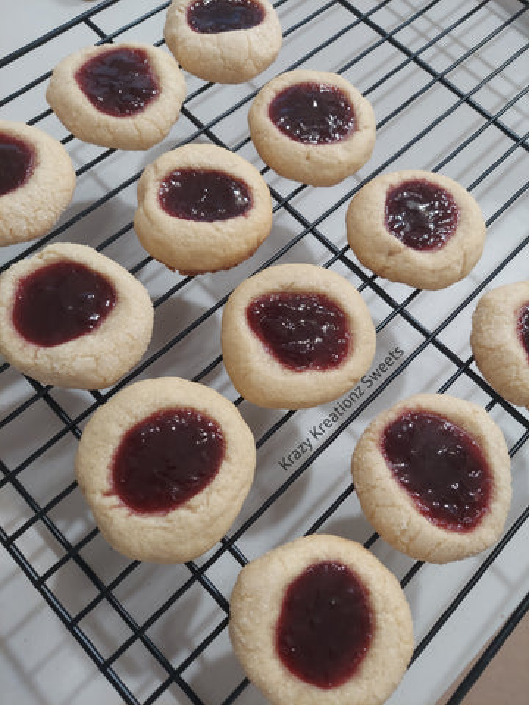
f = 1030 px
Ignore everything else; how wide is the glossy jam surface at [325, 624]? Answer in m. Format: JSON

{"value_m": 0.023}

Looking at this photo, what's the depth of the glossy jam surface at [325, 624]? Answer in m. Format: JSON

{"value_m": 0.246}

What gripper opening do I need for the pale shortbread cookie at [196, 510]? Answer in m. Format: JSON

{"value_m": 0.046}

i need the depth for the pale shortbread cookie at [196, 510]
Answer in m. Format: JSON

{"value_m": 0.253}

